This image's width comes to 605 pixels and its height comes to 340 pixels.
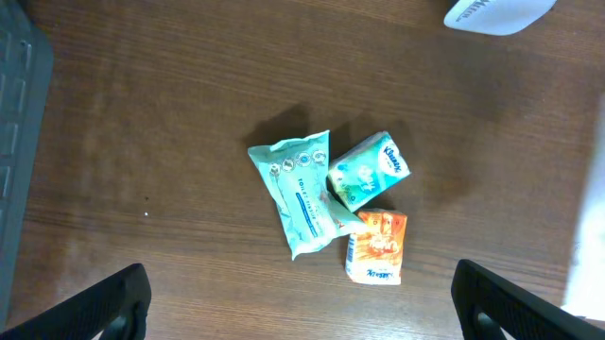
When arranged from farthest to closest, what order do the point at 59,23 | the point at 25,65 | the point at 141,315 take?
the point at 59,23, the point at 25,65, the point at 141,315

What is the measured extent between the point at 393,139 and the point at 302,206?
130 mm

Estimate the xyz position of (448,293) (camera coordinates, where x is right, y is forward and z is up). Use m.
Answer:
(0.168, 0.353, -0.142)

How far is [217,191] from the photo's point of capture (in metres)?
0.319

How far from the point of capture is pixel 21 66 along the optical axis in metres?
0.250

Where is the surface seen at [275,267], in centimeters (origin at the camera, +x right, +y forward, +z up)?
(-3.0, 32.9, -10.4)

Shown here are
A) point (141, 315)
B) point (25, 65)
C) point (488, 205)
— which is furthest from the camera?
point (488, 205)

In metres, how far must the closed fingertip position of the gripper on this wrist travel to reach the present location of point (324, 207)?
0.200

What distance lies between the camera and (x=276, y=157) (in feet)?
0.973

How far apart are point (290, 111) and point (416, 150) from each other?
14.6 centimetres

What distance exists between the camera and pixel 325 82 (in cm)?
32.7

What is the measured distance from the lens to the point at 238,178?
12.62 inches

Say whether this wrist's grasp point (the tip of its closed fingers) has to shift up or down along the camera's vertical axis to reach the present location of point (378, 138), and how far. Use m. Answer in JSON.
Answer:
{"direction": "up", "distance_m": 0.066}

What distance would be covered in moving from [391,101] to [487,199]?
161mm

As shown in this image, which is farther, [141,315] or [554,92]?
[554,92]

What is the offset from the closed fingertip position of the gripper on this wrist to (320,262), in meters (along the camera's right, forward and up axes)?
(0.020, 0.239, -0.066)

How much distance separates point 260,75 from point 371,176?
0.504ft

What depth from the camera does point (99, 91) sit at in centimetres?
30.2

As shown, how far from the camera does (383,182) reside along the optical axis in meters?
0.306

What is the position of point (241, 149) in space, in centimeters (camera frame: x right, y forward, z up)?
(-6.4, 32.0, 2.2)

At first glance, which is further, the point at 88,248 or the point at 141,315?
the point at 88,248

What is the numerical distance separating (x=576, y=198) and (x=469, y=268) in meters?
0.399

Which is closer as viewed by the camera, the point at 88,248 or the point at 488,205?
the point at 88,248

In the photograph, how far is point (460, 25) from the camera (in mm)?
329

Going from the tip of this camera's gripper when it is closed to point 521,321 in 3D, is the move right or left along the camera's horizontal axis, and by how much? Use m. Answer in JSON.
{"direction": "right", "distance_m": 0.049}

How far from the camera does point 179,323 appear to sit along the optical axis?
31.9 centimetres

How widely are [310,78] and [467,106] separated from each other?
0.182m
